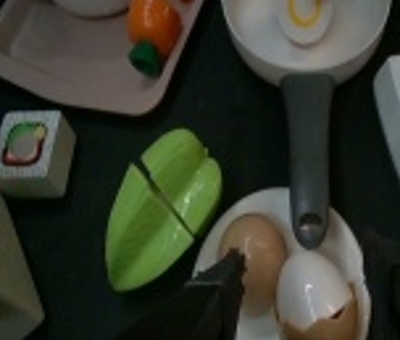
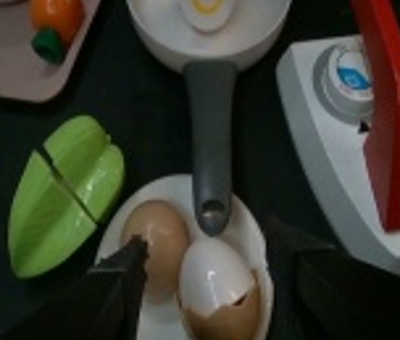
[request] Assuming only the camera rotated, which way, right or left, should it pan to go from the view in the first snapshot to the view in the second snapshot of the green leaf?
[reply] right
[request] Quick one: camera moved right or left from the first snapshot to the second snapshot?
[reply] right
